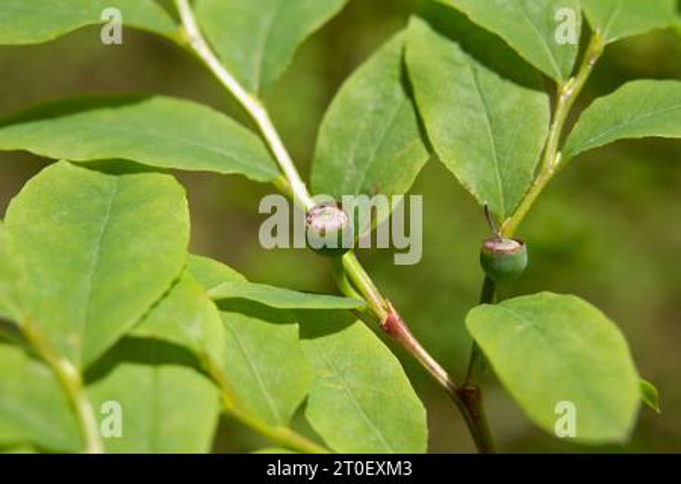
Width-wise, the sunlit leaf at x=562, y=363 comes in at 14 mm.
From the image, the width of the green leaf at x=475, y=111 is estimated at 15 mm.
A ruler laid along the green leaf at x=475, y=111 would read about 29 mm.
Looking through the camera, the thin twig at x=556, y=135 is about 205 mm away.
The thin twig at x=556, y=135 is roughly 2 mm across.
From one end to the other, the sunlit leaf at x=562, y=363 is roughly 22 mm.
